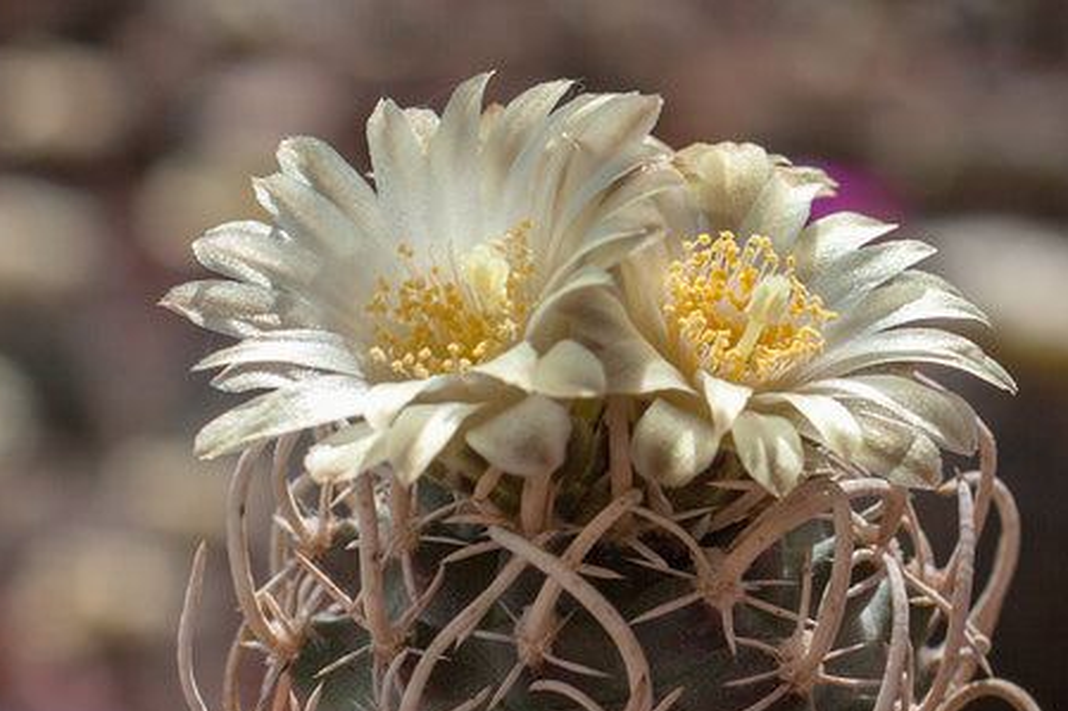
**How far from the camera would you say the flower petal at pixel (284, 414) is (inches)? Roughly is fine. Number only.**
5

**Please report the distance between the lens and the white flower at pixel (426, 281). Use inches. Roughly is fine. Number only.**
5

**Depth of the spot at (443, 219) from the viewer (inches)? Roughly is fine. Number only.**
5

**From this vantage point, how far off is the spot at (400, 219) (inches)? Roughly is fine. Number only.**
5

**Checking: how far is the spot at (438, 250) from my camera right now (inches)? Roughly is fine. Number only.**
5

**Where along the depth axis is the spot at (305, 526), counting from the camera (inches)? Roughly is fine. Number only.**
5

